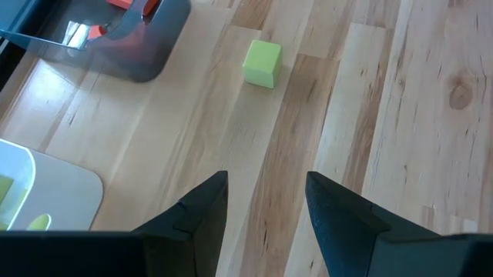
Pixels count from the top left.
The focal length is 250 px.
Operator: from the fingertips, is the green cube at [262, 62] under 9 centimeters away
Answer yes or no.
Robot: No.
